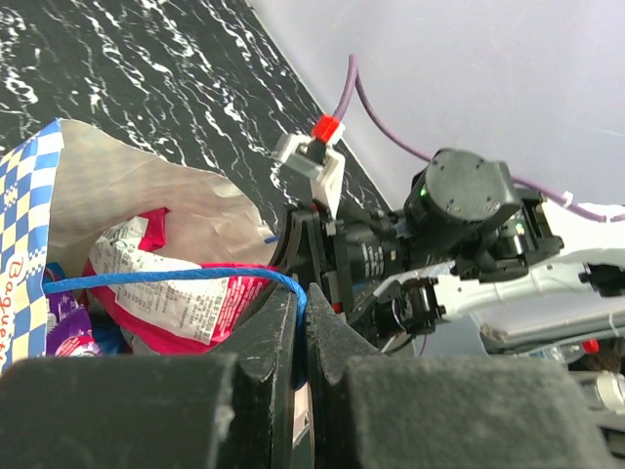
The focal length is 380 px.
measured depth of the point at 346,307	30.6 cm
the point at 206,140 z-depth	64.5 cm
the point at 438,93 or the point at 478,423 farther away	The point at 438,93
